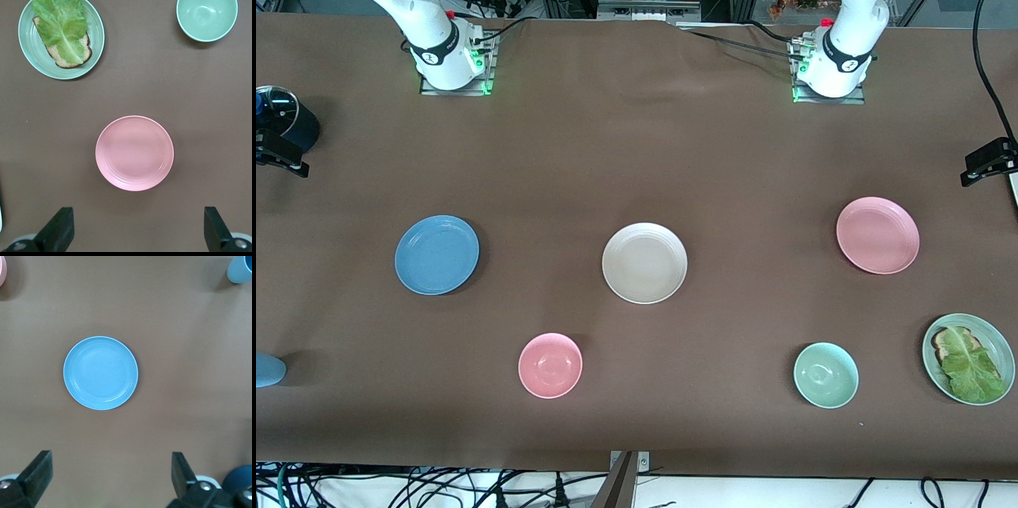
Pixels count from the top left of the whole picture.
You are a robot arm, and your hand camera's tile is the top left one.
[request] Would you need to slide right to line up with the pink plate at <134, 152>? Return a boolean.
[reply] false
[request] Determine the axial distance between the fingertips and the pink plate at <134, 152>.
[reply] 419 mm more.
